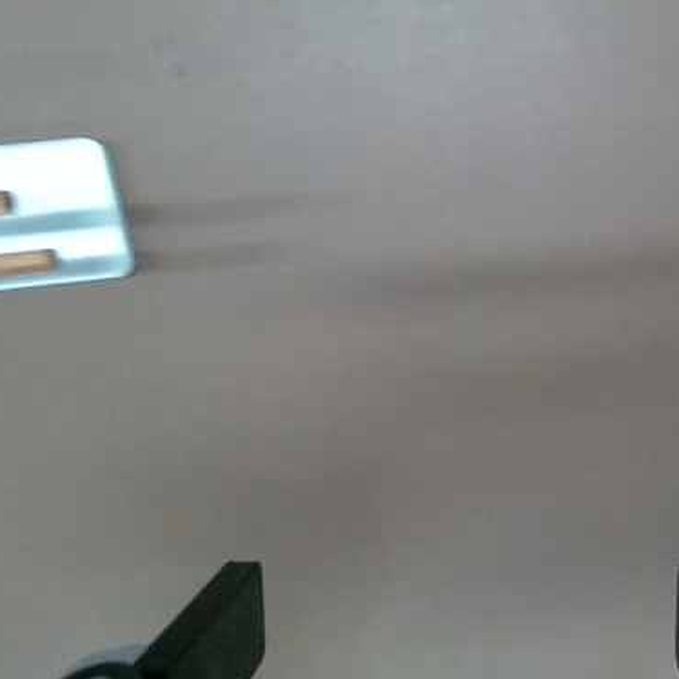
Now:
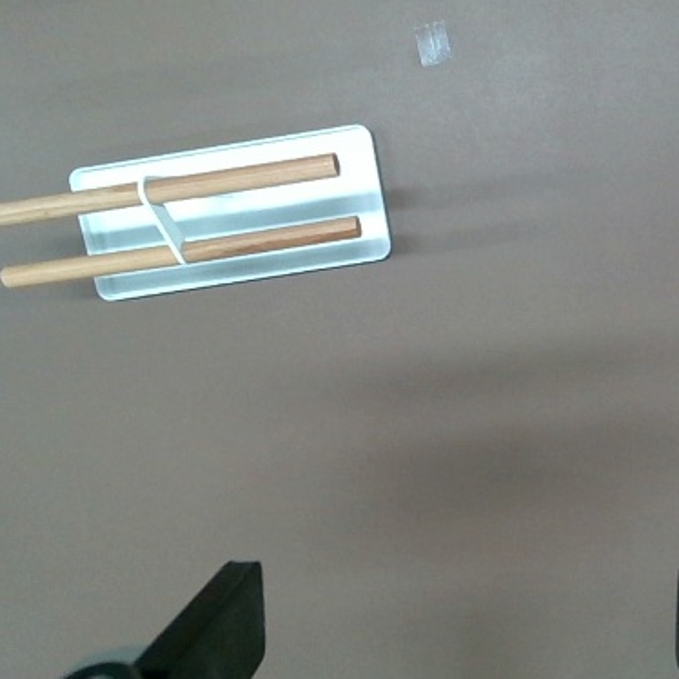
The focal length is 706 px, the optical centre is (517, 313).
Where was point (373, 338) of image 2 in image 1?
[122, 351]
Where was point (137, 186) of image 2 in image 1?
out of view
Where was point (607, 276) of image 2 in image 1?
[356, 298]
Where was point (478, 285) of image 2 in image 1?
[226, 303]
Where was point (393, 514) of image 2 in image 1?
[152, 518]
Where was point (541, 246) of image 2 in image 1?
[289, 266]
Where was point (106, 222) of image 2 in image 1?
out of view
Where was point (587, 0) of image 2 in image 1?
[328, 20]
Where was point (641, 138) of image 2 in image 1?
[387, 164]
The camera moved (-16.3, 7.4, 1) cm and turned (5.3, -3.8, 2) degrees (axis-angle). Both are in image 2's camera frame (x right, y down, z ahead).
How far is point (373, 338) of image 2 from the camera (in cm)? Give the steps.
In image 1: (122, 351)
Lens distortion: small
Without the rotation = (122, 351) rotated by (-5.3, 3.8, -2) degrees = (180, 427)
Shift in x = 180 - 373 = -193 px
Pixels from centre = 180 - 517 = -337 px
Depth = (focal length × move right - pixels from centre × move ahead) / shift = (706 × (-16.3) - (-337) × 1) / (-193) = (-11507.8 - (-337)) / (-193) = -11170.8 / (-193) = 57.9 cm
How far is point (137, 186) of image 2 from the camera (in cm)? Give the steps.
In image 1: out of view, so can't triangulate
Estimated depth ≈ 43.2 cm
